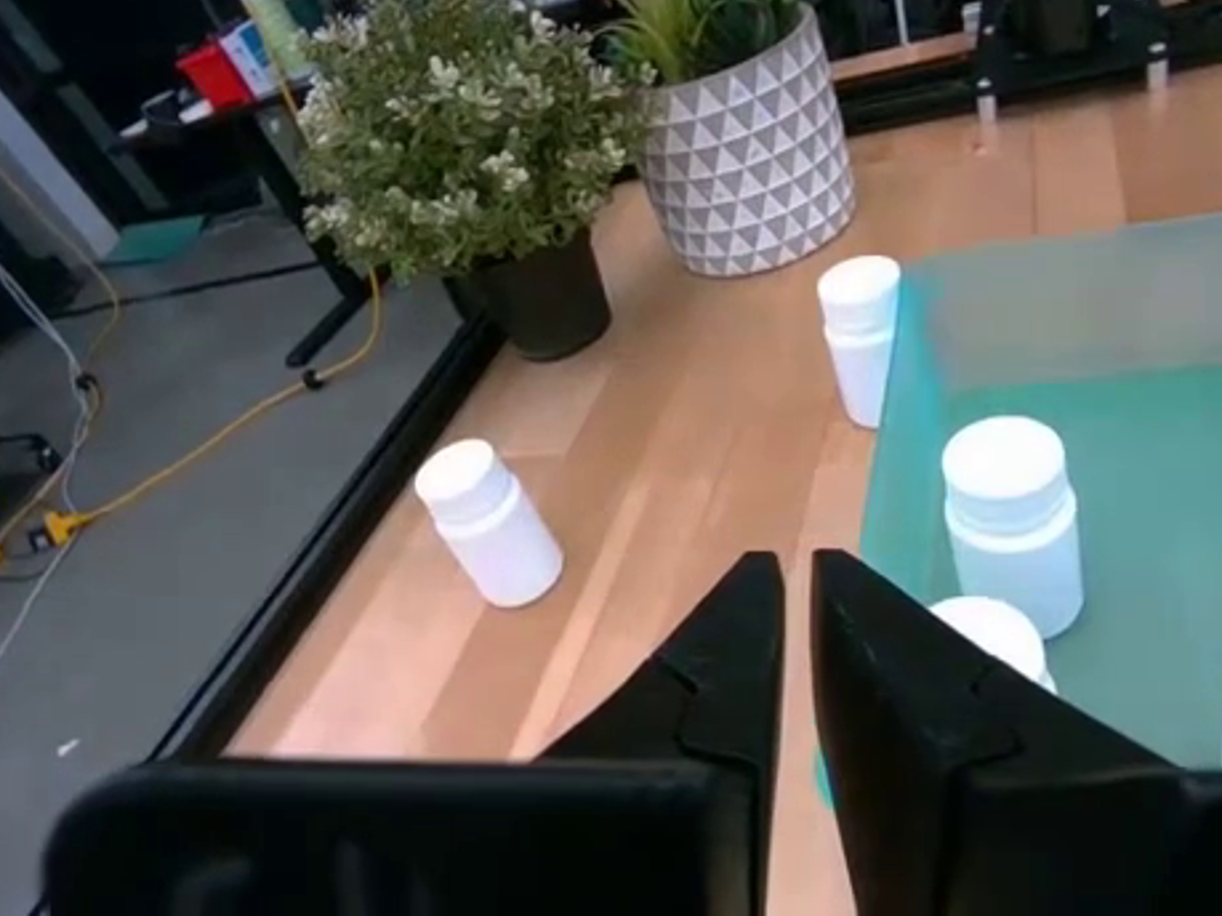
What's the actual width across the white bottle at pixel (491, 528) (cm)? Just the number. 3.9
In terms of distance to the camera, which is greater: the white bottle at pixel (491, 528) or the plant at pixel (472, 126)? plant
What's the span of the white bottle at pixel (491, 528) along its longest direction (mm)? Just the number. 80
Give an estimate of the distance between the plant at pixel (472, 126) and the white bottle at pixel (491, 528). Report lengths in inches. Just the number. 7.9
